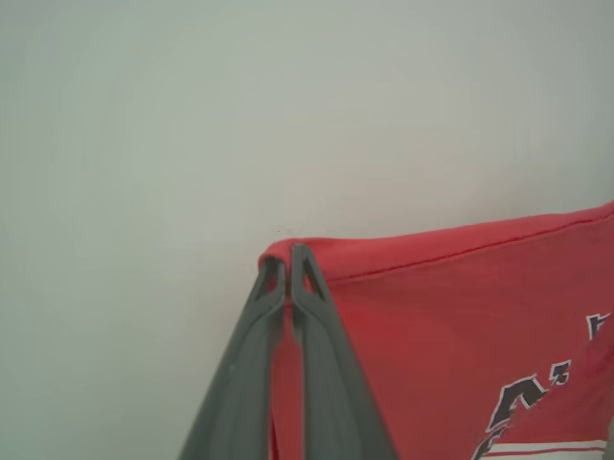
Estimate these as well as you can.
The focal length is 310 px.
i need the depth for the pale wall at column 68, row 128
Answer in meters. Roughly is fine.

0.16 meters

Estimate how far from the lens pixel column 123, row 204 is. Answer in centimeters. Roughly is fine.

18 centimeters

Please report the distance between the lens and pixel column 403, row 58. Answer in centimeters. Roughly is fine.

22 centimeters

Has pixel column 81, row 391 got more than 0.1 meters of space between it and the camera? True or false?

true

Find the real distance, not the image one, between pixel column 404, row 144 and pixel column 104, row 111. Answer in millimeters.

205 millimeters

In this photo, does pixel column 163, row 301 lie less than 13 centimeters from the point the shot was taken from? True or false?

false

